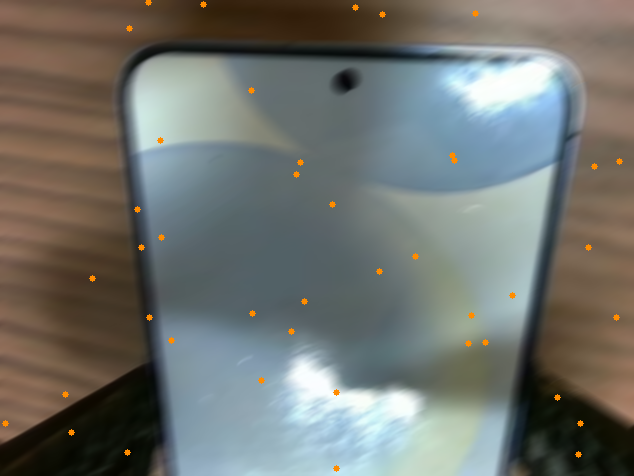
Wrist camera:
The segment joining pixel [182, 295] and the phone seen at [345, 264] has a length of 3.2 cm.
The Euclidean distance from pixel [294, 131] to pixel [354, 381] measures 4.8 cm.
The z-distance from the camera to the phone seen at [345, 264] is 7.7 cm.
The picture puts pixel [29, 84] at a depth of 8.2 cm.
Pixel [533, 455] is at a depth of 8.6 cm.
